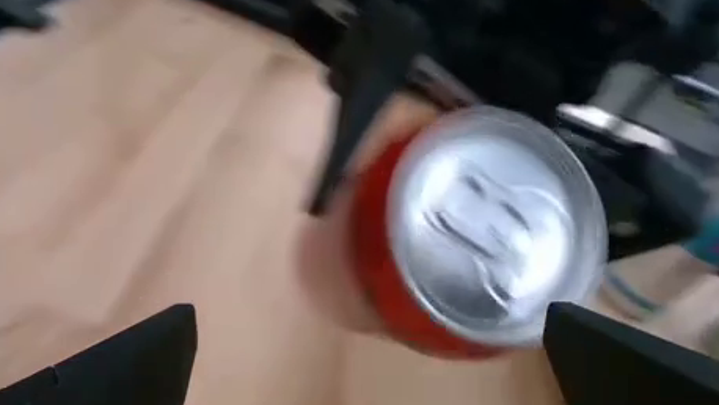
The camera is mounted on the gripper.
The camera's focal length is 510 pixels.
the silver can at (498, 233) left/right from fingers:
Right: 3 cm
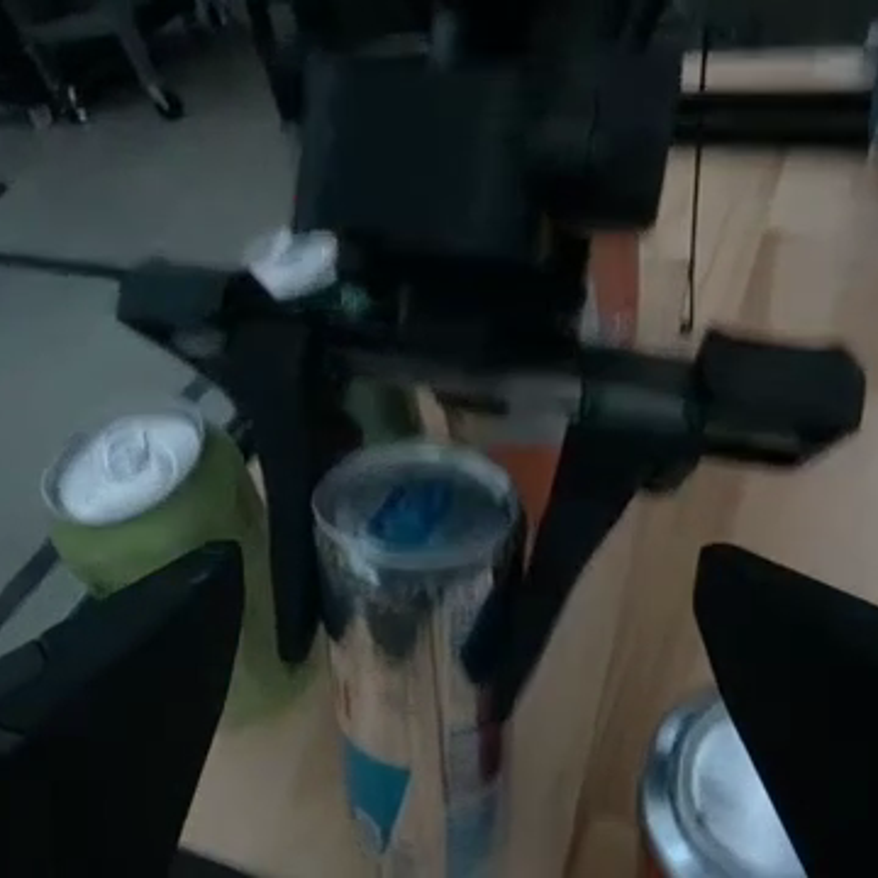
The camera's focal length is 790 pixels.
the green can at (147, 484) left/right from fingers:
Left: 9 cm
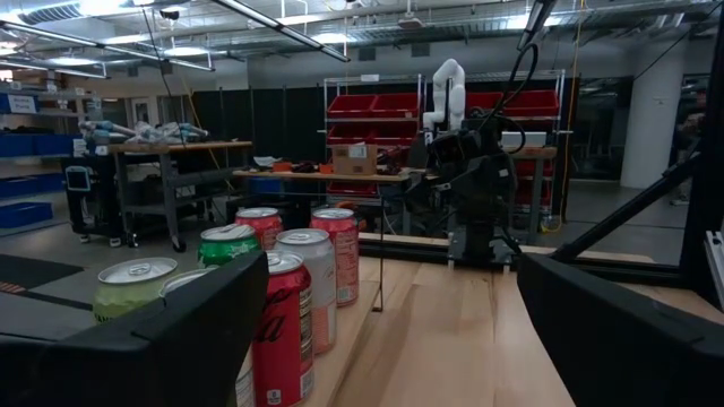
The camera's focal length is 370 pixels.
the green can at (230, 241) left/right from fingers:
Left: 15 cm
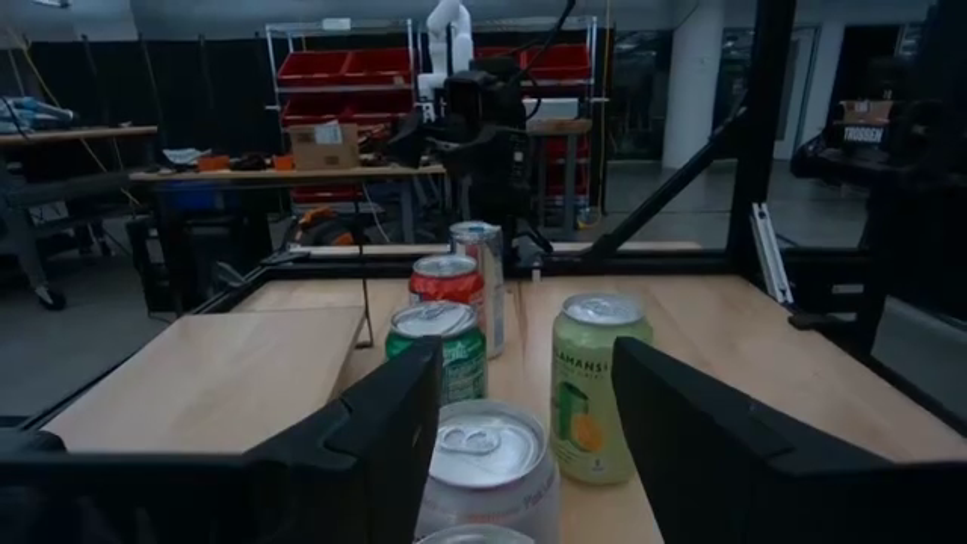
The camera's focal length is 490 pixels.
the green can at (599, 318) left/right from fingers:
Right: 6 cm
